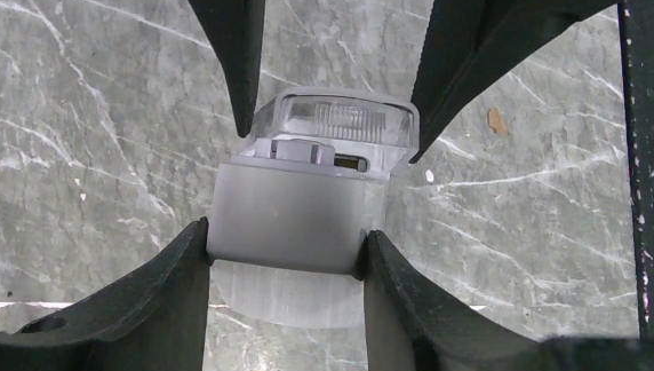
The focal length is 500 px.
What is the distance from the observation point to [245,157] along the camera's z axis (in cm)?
12.6

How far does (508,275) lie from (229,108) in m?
0.21

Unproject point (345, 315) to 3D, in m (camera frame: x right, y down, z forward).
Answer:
(0.006, 0.040, 0.153)

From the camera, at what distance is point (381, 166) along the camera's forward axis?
0.14m

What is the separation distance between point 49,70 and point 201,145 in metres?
0.12

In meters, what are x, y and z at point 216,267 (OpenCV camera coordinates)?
(-0.029, 0.022, 0.130)

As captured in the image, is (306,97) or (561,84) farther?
(561,84)

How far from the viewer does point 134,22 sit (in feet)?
1.09

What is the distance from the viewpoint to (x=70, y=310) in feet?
0.28

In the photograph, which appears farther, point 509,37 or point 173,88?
point 173,88

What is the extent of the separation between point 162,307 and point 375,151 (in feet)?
0.23

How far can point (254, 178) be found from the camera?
123 millimetres

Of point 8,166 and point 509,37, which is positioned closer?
point 509,37

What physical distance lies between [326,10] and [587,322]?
26.6 cm

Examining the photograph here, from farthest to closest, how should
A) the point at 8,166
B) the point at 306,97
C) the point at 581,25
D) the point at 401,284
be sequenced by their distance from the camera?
1. the point at 581,25
2. the point at 8,166
3. the point at 306,97
4. the point at 401,284

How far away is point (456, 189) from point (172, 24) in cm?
22.1

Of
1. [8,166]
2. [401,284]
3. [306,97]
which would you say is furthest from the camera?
[8,166]

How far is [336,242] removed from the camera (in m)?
0.12

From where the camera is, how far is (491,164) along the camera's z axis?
328 millimetres

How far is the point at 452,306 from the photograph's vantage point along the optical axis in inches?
3.56

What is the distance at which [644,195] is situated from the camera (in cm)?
32.8

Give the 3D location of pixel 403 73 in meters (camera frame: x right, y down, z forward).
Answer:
(0.051, -0.075, 0.333)

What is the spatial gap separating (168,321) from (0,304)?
28.7cm
